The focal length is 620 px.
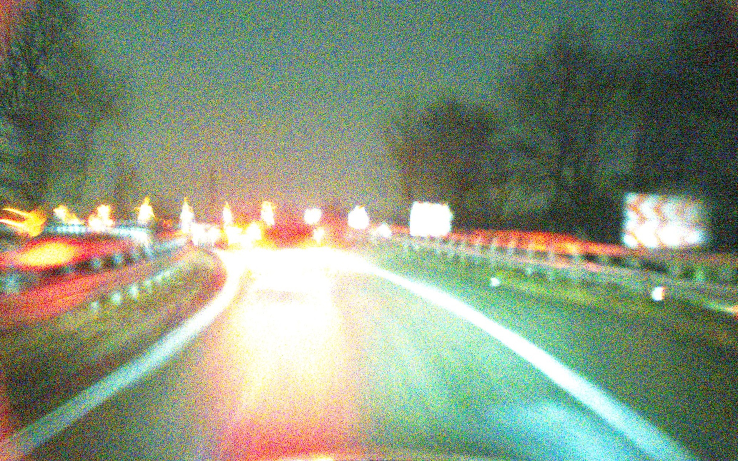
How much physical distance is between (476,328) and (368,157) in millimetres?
26420

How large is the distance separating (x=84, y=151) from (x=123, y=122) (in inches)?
84.7

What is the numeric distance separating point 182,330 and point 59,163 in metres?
21.6

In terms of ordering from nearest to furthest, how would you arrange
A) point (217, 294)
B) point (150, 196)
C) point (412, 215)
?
1. point (217, 294)
2. point (412, 215)
3. point (150, 196)

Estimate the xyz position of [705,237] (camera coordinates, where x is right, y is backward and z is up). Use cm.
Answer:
(668, -1255, -20)

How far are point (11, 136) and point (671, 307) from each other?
994 inches

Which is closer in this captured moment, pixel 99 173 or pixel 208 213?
pixel 99 173

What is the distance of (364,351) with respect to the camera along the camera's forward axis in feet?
25.1

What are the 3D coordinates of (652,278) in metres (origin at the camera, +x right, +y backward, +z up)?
(4.74, -10.62, -0.84)

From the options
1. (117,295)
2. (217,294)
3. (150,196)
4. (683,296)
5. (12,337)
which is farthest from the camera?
(150,196)

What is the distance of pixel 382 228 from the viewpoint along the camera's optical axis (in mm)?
31040

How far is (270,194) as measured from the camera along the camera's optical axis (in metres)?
48.9

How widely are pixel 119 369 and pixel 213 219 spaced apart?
49.7 meters

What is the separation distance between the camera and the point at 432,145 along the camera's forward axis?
28.0m

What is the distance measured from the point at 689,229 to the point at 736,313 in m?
3.88

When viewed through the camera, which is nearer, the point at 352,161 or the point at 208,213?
the point at 352,161

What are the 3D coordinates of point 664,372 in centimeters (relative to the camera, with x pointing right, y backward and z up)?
(305, -652, -146)

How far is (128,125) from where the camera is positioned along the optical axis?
95.5 ft

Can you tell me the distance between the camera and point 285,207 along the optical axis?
49138 millimetres

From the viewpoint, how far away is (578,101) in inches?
1095

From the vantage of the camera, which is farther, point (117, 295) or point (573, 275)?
point (573, 275)

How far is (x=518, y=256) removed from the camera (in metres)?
17.6

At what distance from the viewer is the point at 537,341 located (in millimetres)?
8095
